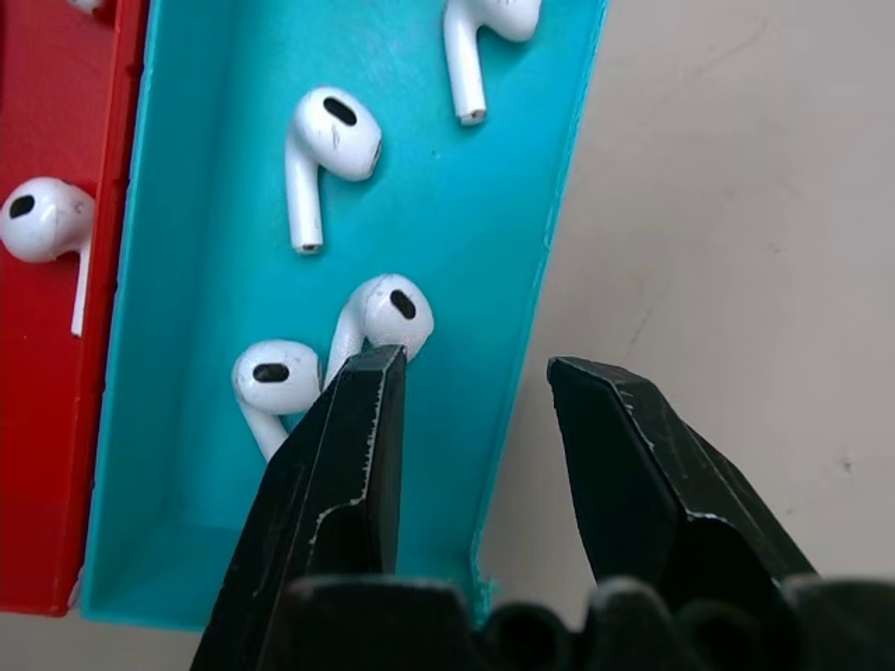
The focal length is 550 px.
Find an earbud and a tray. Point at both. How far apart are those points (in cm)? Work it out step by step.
Earbud: pixel (333, 133), depth ≈ 10.3 cm
Tray: pixel (457, 206), depth ≈ 11.8 cm
Offset across the image ≈ 2.6 cm
Depth offset = 11.8 - 10.3 = 1.5 cm
Total distance = √(offset across the image² + depth offset²) = √(2.6² + 1.5²) = 3.0 cm
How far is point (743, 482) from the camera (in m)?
0.07
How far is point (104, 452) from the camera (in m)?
0.09
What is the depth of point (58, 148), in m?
0.11
